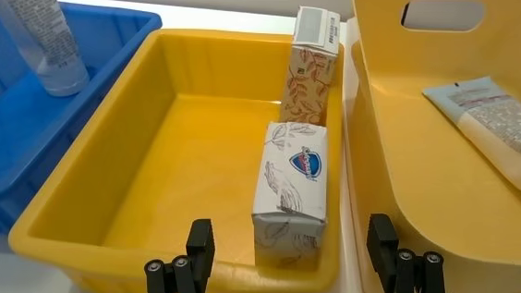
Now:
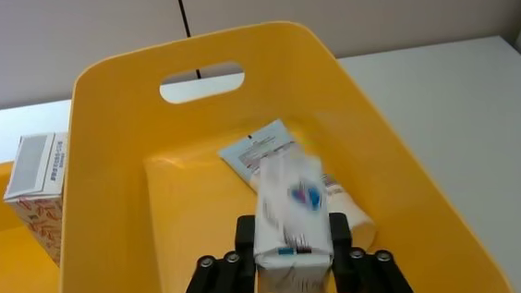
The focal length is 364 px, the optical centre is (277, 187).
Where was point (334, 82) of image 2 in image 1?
out of view
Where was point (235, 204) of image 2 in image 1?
[436, 137]
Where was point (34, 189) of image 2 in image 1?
[317, 44]
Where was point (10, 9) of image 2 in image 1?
out of view
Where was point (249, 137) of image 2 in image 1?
[456, 84]
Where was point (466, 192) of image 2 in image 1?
out of view
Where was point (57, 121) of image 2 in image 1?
[275, 29]
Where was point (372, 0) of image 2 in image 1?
out of view
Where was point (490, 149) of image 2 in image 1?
out of view
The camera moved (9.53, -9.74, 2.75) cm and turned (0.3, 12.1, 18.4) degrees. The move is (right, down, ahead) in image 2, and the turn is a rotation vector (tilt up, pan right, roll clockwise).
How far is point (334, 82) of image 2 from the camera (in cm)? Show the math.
Same point in image 1: out of view, so can't triangulate
Depth ≈ 29.3 cm
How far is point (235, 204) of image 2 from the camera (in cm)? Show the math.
Same point in image 1: (436, 137)
Lens distortion: small
Corrected for the turn = (436, 137) rotated by (-0.3, -12.1, -18.4) degrees = (331, 109)
Disparity in x = 331 - 235 = 96 px
Pixels from centre = 331 - 277 = 54 px
Depth = (focal length × move right - pixels from centre × move ahead) / disparity = (364 × 9.53 - 54 × 2.75) / 96 = (3468.92 - 148.5) / 96 = 3320.42 / 96 = 34.6 cm
